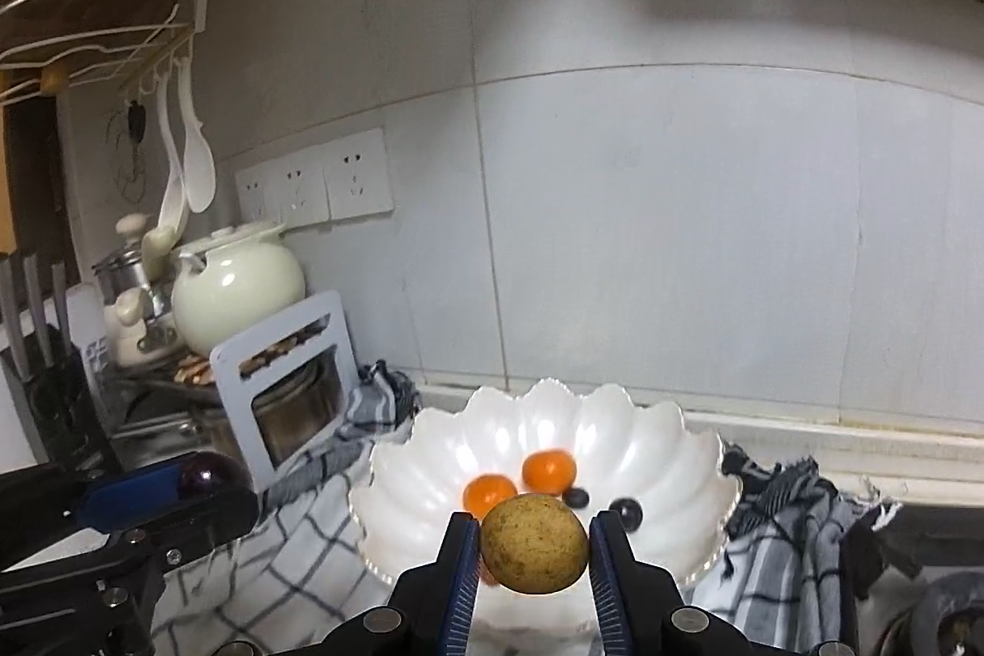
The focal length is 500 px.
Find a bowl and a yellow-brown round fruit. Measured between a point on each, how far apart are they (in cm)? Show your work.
Bowl: pixel (632, 453), depth ≈ 44.0 cm
Yellow-brown round fruit: pixel (533, 537), depth ≈ 11.3 cm
Offset across the image ≈ 9.1 cm
Depth offset = 44.0 − 11.3 = 32.7 cm
Total distance = √(offset across the image² + depth offset²) = √(9.1² + 32.7²) = 33.9 cm
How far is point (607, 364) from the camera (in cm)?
47.7
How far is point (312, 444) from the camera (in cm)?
49.6
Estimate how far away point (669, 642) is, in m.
0.074
